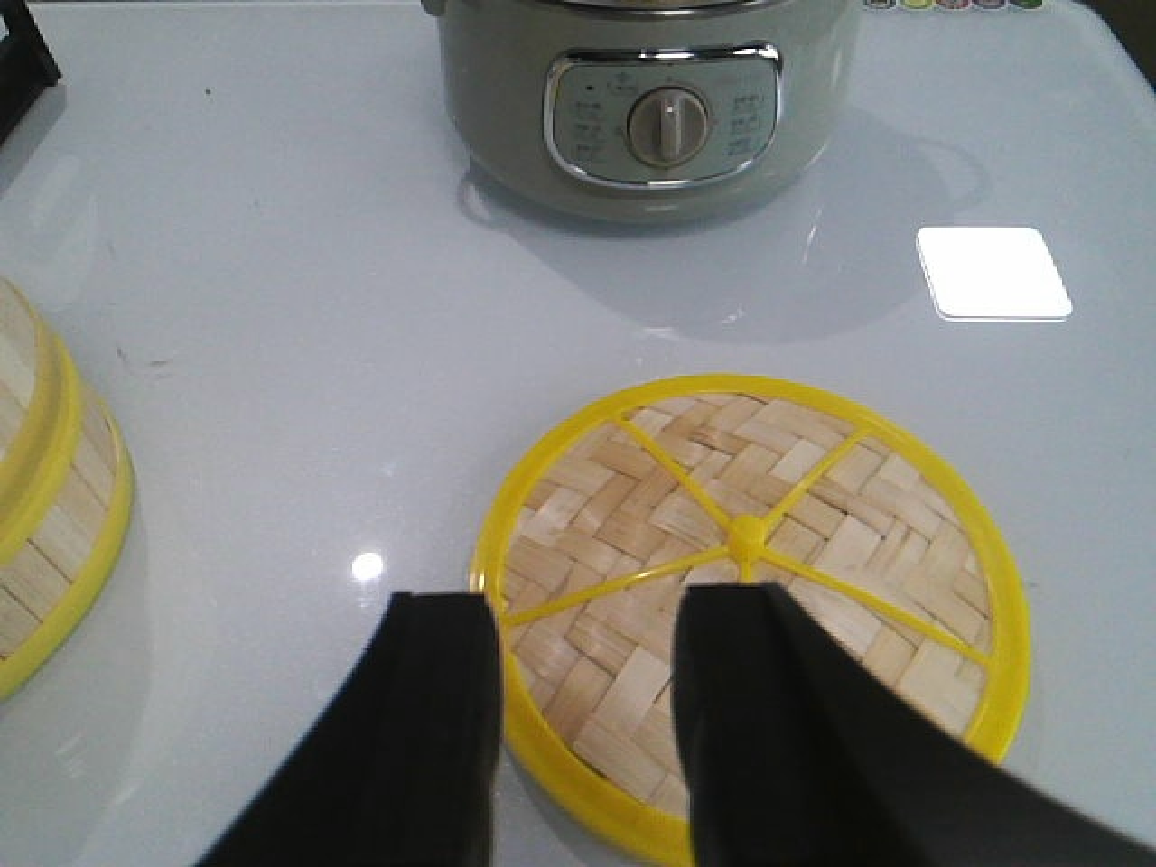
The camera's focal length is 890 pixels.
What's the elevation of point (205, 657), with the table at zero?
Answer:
0.0 cm
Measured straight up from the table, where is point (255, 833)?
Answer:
26.4 cm
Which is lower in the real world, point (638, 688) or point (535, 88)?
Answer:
Point (638, 688)
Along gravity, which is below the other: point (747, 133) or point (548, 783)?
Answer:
Point (548, 783)
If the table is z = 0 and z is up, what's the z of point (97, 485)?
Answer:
3.1 cm
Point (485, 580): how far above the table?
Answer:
2.0 cm
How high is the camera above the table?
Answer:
33.9 cm
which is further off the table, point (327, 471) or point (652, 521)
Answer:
Point (652, 521)
